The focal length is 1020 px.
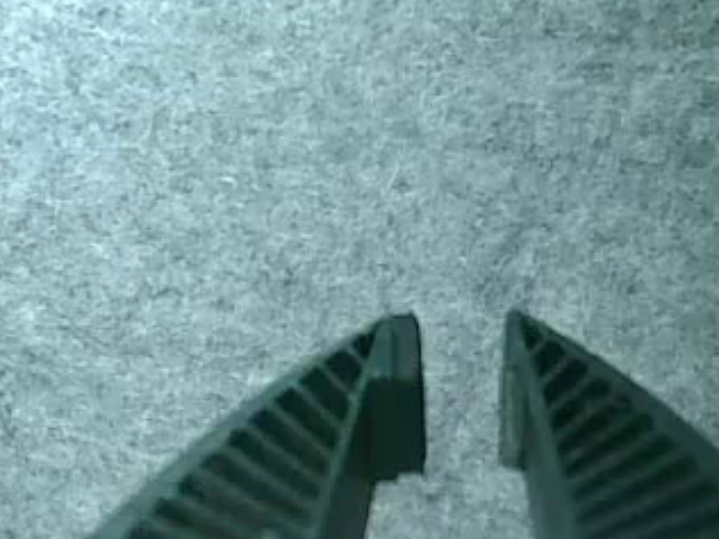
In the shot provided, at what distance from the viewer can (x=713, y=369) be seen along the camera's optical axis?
8.78 inches

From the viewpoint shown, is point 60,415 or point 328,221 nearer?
point 328,221

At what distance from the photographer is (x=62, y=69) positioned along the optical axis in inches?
9.37

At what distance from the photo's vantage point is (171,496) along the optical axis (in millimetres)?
101

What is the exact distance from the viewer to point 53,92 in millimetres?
240

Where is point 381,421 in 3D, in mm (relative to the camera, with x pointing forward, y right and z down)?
(120, 3, 17)

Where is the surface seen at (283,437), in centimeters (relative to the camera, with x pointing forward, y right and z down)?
(11.3, -0.8, 1.8)

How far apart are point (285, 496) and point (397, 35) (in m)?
0.141

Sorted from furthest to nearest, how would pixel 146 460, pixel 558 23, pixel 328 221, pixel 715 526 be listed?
pixel 146 460 > pixel 328 221 > pixel 558 23 > pixel 715 526

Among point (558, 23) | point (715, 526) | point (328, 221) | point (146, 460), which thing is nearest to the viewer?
point (715, 526)

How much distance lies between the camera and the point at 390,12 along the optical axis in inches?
8.64

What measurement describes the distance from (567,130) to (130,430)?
0.126 meters

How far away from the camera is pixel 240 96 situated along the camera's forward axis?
23.1 centimetres

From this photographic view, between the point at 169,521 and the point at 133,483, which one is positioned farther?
the point at 133,483

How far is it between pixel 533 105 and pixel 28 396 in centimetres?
13.9

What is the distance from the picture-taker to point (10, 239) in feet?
0.823

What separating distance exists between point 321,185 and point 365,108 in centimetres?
2.0

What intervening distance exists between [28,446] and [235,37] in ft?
0.366

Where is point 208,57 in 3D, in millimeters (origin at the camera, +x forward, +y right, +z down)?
(231, -34, -47)

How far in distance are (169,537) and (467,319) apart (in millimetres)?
144

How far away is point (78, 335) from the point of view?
253 millimetres

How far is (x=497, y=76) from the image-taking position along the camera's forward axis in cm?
21.8
